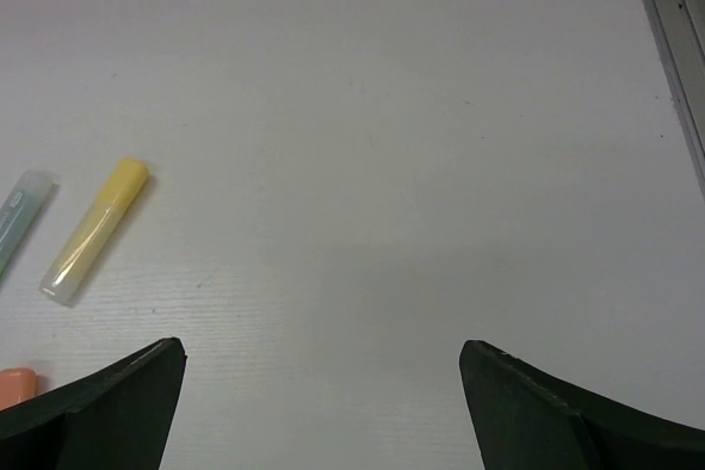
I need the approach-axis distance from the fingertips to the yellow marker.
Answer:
Roughly 6.0 inches.
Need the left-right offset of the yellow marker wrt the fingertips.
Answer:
6.6 inches to the left.
